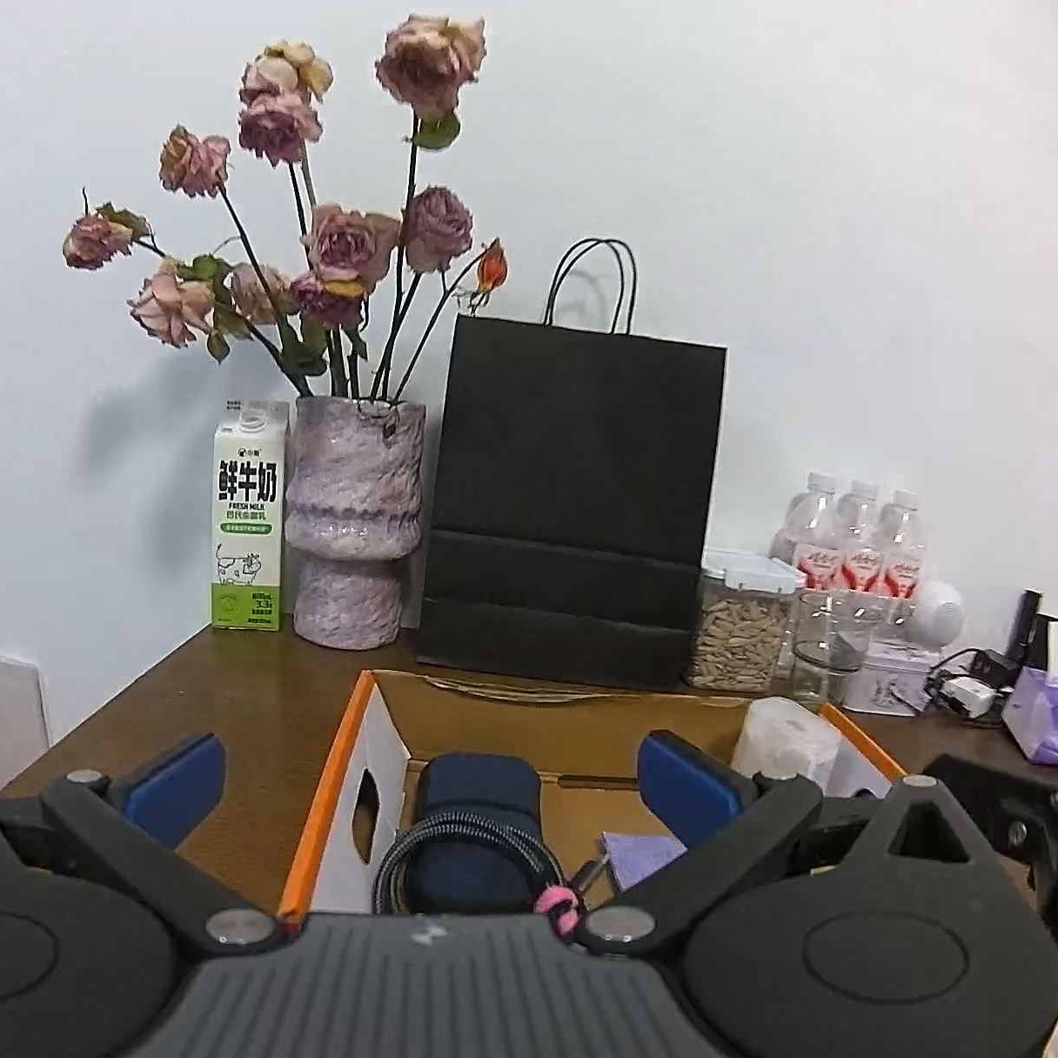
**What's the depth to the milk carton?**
0.625 metres

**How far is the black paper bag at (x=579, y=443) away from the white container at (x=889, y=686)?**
0.422 metres

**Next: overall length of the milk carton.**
0.237 metres

